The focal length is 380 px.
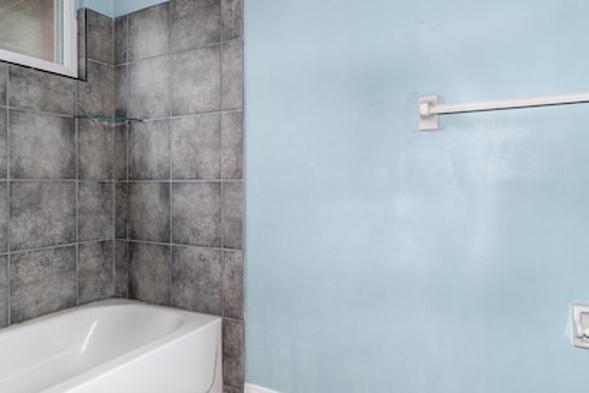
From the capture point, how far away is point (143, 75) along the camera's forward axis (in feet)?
6.43

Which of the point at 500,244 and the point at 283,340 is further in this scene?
the point at 283,340

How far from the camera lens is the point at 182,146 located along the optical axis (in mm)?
1850

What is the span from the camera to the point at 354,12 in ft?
4.69

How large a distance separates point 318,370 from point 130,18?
200 cm

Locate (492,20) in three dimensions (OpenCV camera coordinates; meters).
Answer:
(0.66, -0.59, 1.22)

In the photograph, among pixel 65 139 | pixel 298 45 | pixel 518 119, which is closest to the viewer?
pixel 518 119

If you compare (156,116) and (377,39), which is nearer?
(377,39)

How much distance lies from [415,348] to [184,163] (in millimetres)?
1293

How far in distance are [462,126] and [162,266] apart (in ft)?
5.10

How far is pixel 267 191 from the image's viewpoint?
5.43ft

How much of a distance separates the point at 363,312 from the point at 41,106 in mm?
1719

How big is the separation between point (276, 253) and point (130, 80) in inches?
49.5

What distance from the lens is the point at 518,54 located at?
119 cm

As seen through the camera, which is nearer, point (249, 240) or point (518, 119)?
point (518, 119)

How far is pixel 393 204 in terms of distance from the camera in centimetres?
141

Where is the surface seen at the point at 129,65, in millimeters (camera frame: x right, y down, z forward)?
(-907, -721, 2012)

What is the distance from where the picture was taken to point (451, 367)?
1360 millimetres

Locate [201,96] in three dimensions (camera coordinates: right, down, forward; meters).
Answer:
(-0.45, -0.49, 1.78)

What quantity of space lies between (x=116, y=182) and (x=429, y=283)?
1683 mm

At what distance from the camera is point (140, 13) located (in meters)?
1.95

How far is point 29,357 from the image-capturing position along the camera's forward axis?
1696mm

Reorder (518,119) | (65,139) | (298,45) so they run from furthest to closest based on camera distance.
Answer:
(65,139) > (298,45) > (518,119)
